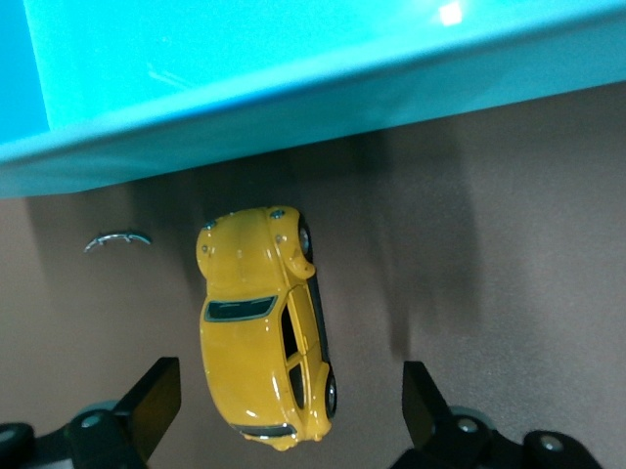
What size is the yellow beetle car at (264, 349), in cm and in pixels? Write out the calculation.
Real size ≈ 10.0 cm
Endpoints: (241, 211), (282, 449)
Apparent size = √((282 − 241)² + (449 − 211)²) = 242 px
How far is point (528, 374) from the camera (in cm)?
15.4
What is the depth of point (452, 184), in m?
0.15
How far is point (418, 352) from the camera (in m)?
0.17
